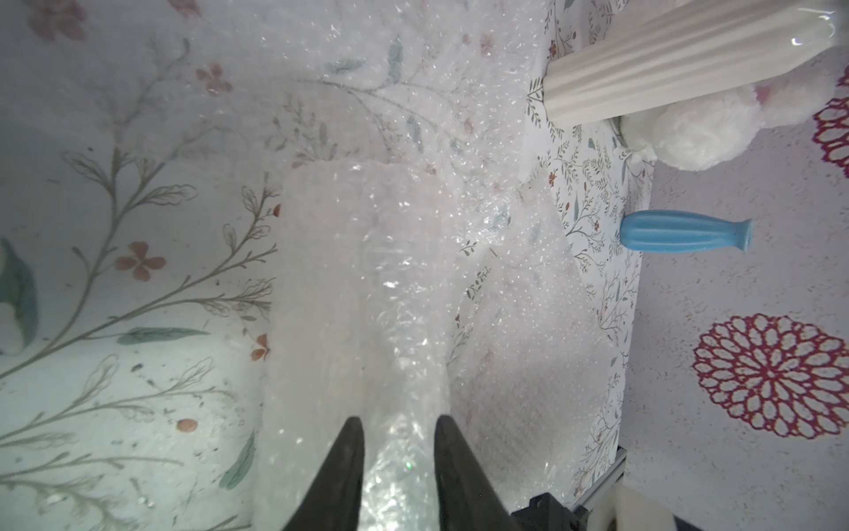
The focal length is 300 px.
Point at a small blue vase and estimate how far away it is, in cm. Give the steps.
Pixel: (655, 231)
Edge pixels: (686, 212), (686, 252)
Apparent size = 252 - 212 = 40 px
True size ≈ 5.1 cm
Distance from the camera = focal length × true size / apparent size = 300 × 5.1 / 40 = 38.2 cm
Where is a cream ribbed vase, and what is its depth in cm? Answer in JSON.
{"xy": [717, 45], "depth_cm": 19.2}
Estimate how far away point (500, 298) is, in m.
0.256
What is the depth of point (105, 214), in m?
0.105
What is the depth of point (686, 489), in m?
0.535
